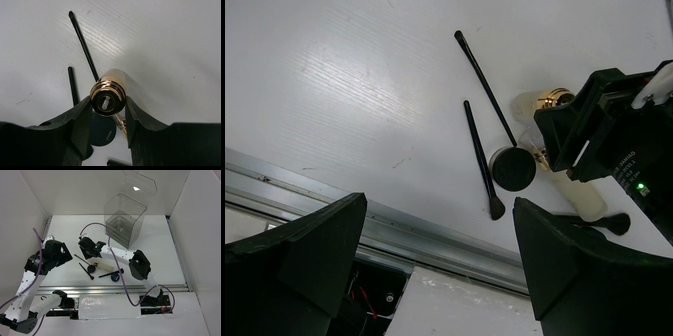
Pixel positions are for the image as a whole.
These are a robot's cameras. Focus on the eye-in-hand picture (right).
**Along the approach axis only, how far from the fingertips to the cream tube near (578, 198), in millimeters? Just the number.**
141

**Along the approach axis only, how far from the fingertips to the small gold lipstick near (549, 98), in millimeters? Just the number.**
167

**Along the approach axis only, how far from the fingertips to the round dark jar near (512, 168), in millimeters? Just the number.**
162

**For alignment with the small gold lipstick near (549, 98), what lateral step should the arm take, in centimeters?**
11.2 to the right

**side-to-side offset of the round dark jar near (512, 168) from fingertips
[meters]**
0.092 to the right

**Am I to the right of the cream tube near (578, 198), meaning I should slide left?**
No

